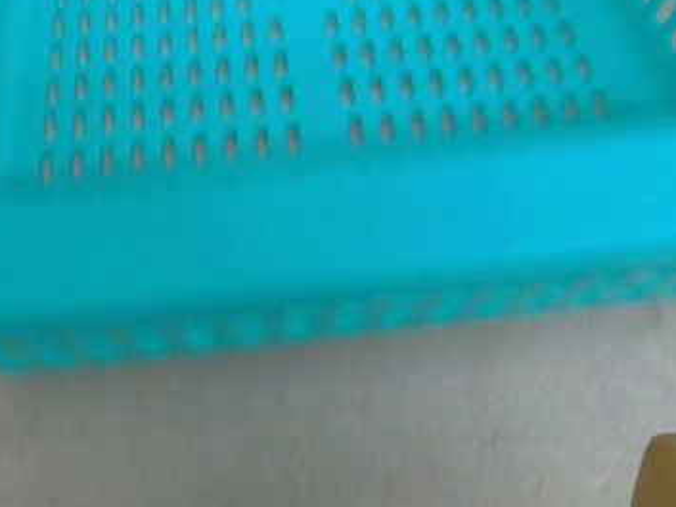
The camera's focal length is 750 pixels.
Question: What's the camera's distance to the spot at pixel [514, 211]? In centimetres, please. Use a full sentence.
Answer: The spot at pixel [514, 211] appears at a camera distance of 8.0cm.

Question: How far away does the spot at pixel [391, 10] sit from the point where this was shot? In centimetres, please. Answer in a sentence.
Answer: The distance from the camera to the spot at pixel [391, 10] comes out to 24.1cm.

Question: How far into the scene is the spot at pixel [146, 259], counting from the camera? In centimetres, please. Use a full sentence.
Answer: The spot at pixel [146, 259] appears at a camera distance of 7.6cm.

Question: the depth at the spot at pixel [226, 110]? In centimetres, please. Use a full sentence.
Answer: Looking through the camera, the spot at pixel [226, 110] is about 22.1cm away.

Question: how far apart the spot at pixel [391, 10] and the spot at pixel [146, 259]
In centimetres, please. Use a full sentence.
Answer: The segment joining the spot at pixel [391, 10] and the spot at pixel [146, 259] has a length of 18.7cm.

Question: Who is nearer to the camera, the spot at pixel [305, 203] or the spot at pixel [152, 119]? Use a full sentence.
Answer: Out of the spot at pixel [305, 203] and the spot at pixel [152, 119], closest to the camera is the spot at pixel [305, 203].

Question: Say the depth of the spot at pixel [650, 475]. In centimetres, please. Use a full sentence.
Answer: The picture puts the spot at pixel [650, 475] at a depth of 9.8cm.

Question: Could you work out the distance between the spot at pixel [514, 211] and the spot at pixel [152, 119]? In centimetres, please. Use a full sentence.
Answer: Between the spot at pixel [514, 211] and the spot at pixel [152, 119], the distance is 15.6cm.

